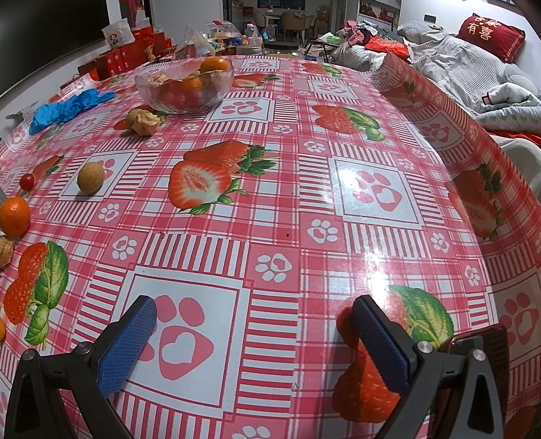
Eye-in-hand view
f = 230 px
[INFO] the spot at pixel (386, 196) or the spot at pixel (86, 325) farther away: The spot at pixel (386, 196).
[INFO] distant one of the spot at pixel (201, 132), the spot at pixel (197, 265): The spot at pixel (201, 132).
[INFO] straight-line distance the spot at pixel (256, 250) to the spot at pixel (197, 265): 3.5 cm.
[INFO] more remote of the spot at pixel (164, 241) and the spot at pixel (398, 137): The spot at pixel (398, 137).
